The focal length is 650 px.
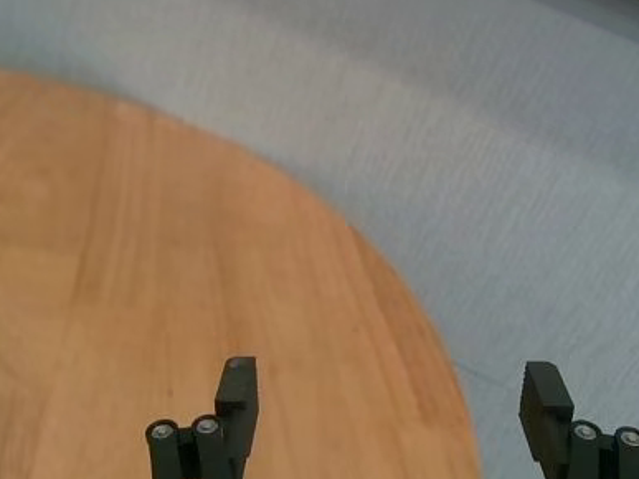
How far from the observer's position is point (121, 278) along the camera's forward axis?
39.2 cm

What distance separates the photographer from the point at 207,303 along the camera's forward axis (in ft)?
1.304

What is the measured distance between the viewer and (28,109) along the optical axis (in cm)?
52.3

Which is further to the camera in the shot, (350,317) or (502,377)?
(502,377)

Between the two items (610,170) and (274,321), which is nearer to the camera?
(274,321)

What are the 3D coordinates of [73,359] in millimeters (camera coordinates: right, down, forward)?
(-122, 59, 331)

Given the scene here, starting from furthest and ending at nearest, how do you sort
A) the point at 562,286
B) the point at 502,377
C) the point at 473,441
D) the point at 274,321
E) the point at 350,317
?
1. the point at 502,377
2. the point at 562,286
3. the point at 350,317
4. the point at 274,321
5. the point at 473,441

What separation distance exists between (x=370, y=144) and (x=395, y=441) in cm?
27.5

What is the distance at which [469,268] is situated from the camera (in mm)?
573

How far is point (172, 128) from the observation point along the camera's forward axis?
576mm

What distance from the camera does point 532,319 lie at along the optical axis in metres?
0.577

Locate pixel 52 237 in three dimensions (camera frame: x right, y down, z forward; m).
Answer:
(-0.163, -0.002, 0.404)

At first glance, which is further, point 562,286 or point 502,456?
point 502,456

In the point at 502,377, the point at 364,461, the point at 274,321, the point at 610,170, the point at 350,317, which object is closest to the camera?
the point at 364,461

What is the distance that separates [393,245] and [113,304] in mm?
284

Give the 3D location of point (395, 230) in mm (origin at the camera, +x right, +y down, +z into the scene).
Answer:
(68, -9, 579)

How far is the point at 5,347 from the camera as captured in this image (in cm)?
32.4

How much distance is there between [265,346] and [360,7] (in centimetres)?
27.9

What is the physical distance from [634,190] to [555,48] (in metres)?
0.130

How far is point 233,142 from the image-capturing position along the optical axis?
0.588 meters

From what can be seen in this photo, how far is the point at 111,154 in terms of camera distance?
506mm

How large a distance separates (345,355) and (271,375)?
0.054m

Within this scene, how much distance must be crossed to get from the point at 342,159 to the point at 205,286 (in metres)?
0.205
